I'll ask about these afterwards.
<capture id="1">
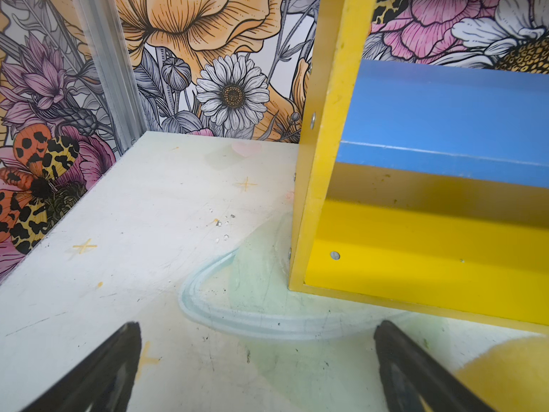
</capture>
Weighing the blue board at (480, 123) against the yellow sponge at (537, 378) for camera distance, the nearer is the blue board.
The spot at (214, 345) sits 186 mm from the camera.
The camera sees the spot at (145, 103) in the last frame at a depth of 429 mm.
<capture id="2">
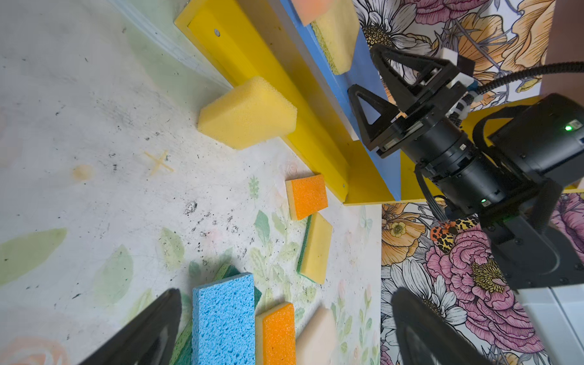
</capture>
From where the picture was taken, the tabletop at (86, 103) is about 190 mm away.
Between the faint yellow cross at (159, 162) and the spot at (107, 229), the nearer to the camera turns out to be the spot at (107, 229).
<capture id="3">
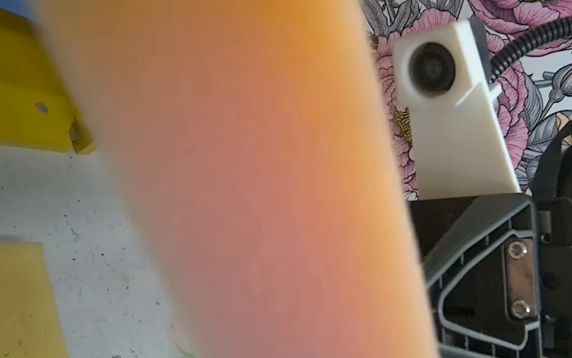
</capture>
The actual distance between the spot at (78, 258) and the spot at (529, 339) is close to 377 mm.
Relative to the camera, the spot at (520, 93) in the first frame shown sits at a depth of 212 mm.
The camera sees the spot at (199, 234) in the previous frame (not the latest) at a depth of 262 mm.
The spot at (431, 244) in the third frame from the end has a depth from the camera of 266 mm.
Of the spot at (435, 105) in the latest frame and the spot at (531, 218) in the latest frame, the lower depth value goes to the spot at (531, 218) in the latest frame.
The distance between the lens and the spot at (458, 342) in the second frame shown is 69 mm.
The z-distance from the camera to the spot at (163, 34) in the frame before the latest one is 251 mm.
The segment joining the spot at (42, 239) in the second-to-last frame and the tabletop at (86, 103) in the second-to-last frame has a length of 112 mm.
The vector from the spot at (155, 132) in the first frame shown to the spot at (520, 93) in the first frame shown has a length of 469 mm.
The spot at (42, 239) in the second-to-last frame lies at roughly 162 mm from the camera.
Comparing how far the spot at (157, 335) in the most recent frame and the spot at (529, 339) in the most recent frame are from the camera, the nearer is the spot at (529, 339) in the most recent frame.
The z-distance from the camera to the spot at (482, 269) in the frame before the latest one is 699 mm.
